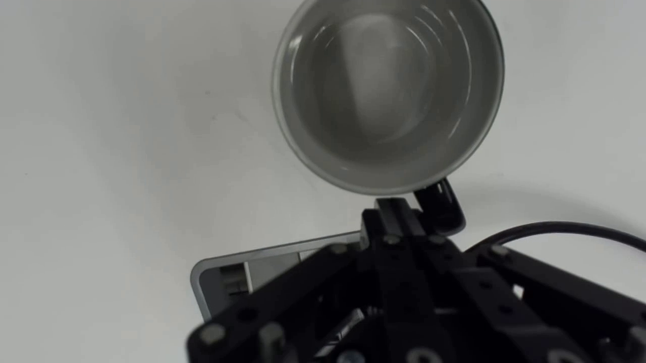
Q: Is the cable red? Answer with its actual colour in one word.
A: Black
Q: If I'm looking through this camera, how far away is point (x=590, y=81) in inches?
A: 8.4in.
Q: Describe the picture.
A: A black gripper reaches over a pale surface with a round grey container, a grey-rimmed object partly hidden beneath the gripper, and a dark cable.
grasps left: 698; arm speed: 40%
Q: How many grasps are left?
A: There are 698 grasps left.
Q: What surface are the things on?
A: They are on a plain, whitish surface.
